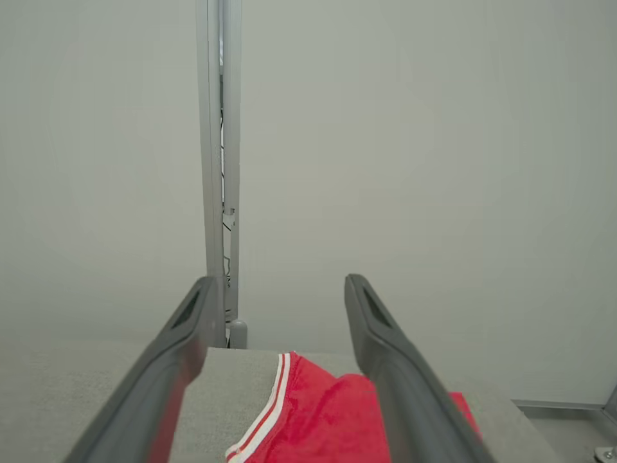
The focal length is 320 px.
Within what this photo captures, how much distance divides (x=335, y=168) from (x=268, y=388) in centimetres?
42.0

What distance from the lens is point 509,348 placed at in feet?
2.514

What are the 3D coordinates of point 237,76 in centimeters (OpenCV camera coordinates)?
(-12.7, -27.3, 56.8)

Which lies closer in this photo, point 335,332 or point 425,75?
point 425,75

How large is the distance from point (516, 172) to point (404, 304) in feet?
1.106

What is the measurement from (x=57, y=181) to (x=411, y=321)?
2.670 feet

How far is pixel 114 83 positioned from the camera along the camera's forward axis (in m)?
0.548

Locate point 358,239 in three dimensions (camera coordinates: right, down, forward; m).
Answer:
(0.102, 0.018, 0.670)

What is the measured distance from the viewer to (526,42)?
576 mm

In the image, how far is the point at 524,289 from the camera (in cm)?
71.7

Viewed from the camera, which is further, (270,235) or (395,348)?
(270,235)

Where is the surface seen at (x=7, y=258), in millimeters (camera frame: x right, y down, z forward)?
(-671, 56, 623)

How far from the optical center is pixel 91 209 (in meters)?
0.608

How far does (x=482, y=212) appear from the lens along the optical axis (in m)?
0.661

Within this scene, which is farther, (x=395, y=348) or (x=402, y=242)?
(x=402, y=242)

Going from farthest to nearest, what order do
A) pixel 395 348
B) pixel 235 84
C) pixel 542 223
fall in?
pixel 542 223 > pixel 235 84 > pixel 395 348

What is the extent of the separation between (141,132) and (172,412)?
0.627m

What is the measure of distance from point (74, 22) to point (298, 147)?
44.0 centimetres

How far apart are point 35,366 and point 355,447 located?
1.203 feet

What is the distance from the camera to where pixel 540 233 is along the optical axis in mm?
679

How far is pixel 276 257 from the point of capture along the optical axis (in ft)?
2.220

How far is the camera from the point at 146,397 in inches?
2.34

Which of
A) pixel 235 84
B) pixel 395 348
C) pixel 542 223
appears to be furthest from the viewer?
pixel 542 223
